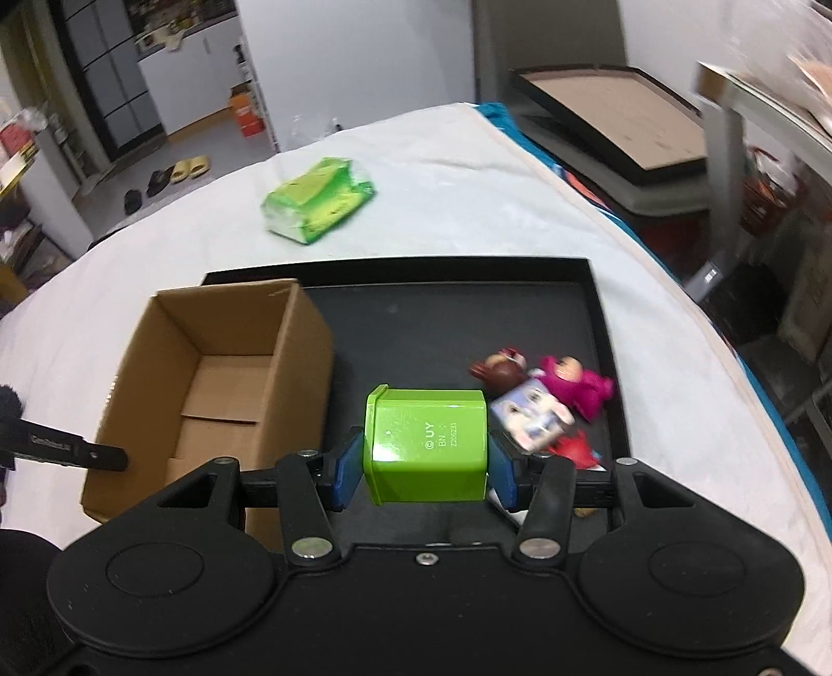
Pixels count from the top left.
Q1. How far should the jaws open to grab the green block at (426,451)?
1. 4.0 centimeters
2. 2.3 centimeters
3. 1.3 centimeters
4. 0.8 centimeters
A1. 1. 4.0 centimeters

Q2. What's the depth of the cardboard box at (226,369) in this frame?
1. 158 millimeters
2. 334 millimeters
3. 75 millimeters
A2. 2. 334 millimeters

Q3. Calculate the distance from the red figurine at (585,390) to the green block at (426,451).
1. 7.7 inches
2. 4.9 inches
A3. 1. 7.7 inches

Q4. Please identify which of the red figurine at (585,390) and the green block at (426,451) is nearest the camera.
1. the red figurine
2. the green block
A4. 2. the green block

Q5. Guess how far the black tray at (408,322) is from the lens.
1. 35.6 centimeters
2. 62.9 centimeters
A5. 1. 35.6 centimeters

